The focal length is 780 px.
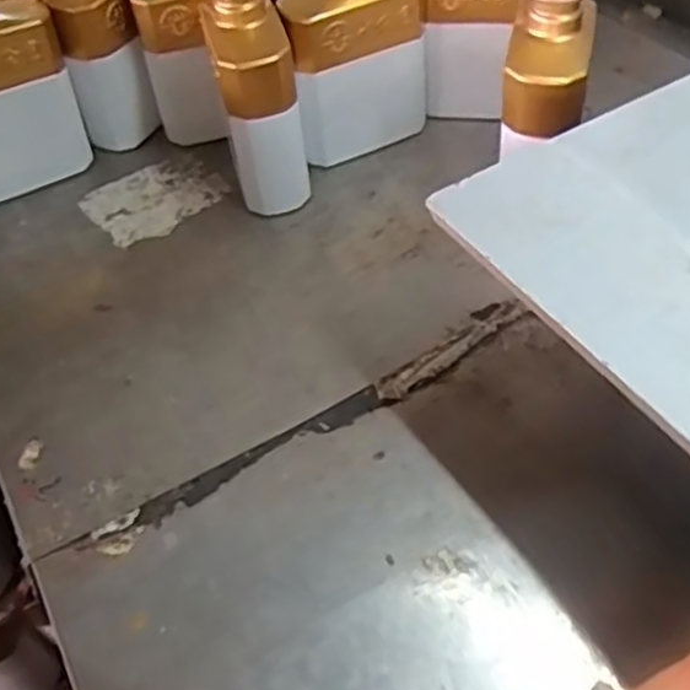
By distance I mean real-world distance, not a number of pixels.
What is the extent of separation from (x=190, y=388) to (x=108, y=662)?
0.541 ft

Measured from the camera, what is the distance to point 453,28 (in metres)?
0.582

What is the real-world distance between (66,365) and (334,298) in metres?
0.183

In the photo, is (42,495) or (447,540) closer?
(447,540)

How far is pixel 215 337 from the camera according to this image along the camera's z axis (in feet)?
1.725

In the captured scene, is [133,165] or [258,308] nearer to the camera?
[258,308]

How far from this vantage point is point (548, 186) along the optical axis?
1.305ft

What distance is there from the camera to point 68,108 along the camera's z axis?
615 millimetres

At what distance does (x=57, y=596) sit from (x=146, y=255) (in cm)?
25.8

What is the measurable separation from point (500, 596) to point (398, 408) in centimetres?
12.5

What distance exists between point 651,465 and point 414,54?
348 mm

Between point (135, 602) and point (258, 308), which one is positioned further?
point (258, 308)

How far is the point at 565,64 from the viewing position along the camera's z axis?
1.579 ft

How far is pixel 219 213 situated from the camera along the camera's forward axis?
612mm

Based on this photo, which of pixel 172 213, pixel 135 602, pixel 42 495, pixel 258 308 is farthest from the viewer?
pixel 172 213

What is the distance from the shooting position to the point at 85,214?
0.611 metres

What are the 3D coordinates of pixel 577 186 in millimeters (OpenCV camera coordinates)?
(120, -82, 396)

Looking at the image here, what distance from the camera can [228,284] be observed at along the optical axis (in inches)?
22.02

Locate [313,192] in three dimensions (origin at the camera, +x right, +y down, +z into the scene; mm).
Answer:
(-24, -120, 603)

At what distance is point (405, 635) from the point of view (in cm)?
38.5

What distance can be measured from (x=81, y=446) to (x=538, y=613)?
10.72 inches

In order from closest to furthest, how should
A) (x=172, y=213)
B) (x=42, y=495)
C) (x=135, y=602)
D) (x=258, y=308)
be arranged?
(x=135, y=602), (x=42, y=495), (x=258, y=308), (x=172, y=213)

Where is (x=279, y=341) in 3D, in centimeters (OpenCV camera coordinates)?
(-4.3, -0.3, 51.6)
